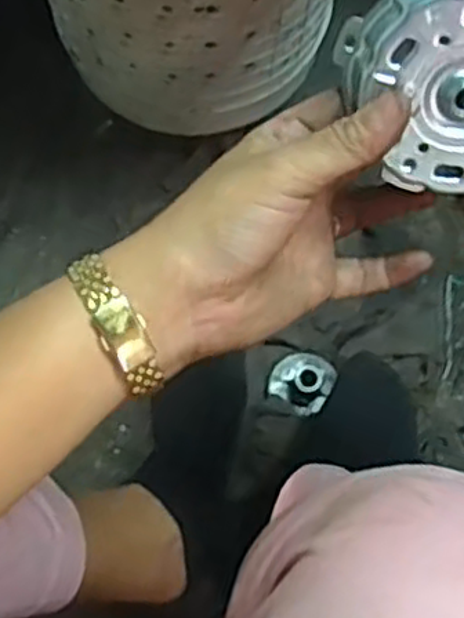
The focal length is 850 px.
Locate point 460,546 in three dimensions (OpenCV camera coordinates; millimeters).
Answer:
(62, 63, 238)

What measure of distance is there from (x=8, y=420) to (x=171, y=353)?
0.063m

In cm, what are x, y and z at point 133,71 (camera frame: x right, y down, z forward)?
(-7.9, -19.0, 66.3)

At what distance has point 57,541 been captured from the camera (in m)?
0.518

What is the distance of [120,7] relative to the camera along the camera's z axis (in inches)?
22.94

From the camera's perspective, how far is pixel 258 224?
30.2 cm

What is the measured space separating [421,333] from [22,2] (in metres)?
0.497

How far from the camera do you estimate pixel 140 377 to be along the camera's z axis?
1.022ft

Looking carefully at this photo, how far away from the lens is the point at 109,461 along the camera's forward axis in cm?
74.1

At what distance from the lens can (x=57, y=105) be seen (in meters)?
0.824

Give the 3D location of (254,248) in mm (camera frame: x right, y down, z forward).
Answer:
(8, -22, 306)

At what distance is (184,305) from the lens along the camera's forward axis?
12.18 inches

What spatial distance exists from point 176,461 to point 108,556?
133mm

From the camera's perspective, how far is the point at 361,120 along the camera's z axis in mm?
309

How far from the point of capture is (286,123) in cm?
34.1

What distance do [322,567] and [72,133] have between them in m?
0.646

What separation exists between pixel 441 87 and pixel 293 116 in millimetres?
61
